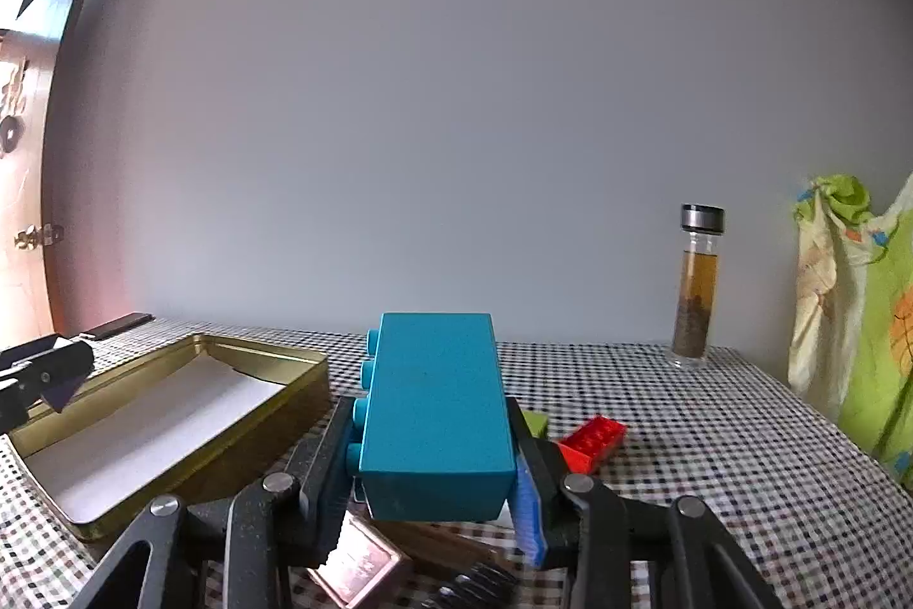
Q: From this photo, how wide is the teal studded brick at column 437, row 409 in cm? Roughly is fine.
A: I'd put it at 4 cm.
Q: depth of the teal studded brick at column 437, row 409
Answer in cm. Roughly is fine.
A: 10 cm or so.
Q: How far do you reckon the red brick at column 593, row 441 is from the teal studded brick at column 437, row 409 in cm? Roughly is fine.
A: My estimate is 23 cm.
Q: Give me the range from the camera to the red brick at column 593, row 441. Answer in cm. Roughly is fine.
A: Looks like 27 cm.
